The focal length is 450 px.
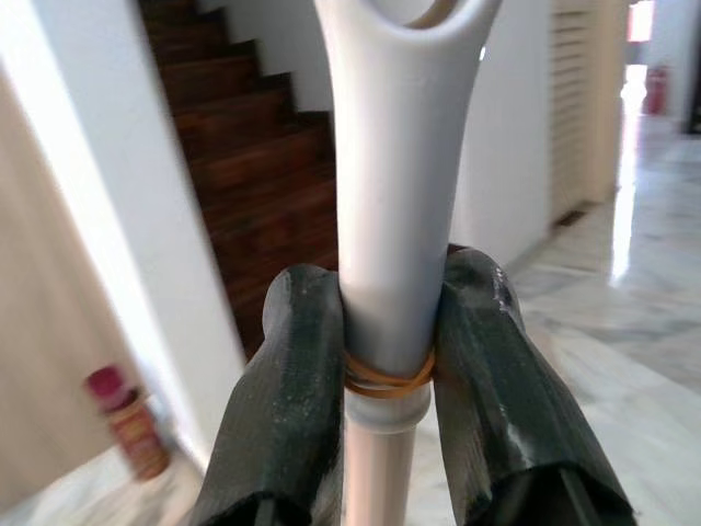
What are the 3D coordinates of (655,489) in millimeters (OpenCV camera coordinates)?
(588, 442, 862)

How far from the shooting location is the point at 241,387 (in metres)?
0.07

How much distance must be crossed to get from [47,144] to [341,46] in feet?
3.57

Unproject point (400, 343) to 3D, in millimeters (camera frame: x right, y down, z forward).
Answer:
(9, 16, 86)

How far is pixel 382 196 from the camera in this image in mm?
69

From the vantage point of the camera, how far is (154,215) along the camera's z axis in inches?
31.14

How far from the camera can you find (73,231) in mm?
1054

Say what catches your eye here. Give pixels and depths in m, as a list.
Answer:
- white broom handle (397, 197): 0.069 m

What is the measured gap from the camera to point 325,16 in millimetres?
61

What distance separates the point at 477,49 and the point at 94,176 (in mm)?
858

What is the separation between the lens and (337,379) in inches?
2.59

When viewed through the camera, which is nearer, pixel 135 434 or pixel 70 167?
pixel 70 167

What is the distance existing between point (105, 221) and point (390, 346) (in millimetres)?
893

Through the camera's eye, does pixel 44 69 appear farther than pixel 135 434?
No

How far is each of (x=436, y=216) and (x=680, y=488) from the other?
1.09 meters

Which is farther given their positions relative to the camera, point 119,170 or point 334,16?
point 119,170

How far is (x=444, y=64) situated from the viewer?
0.06 metres

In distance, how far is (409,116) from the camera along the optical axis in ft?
0.21
